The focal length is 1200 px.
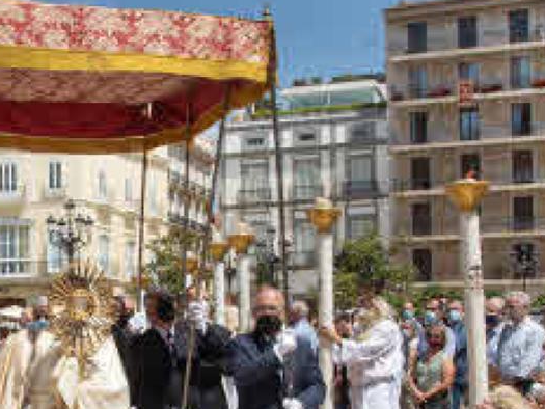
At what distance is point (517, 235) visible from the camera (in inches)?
2510

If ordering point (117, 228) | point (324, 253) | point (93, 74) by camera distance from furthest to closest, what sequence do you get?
point (117, 228), point (324, 253), point (93, 74)

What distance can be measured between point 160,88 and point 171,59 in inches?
70.5

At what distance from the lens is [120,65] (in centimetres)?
813

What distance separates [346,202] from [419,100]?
25.0 ft

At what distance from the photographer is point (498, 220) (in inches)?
2541

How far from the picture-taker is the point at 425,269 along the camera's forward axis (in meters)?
65.6

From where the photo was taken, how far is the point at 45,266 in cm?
6100

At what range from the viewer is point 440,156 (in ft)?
217

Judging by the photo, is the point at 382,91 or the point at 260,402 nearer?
the point at 260,402

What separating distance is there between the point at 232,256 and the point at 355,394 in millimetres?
24622

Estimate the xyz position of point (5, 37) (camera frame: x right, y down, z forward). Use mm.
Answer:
(-1751, -1097, 7788)

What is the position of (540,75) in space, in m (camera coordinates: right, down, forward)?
(14.03, -6.78, 64.76)

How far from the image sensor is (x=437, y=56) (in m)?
65.8

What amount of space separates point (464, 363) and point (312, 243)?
5791 centimetres

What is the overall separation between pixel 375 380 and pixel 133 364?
4.01 m

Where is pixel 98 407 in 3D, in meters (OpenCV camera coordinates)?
(-1.07, 1.24, 7.24)

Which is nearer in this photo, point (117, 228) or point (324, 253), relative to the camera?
point (324, 253)

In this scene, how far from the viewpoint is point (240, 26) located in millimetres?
8567

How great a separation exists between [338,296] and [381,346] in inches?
1664

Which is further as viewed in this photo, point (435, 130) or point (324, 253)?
point (435, 130)

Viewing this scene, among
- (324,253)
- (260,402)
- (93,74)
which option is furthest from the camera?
(324,253)

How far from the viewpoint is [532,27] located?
64.9 meters
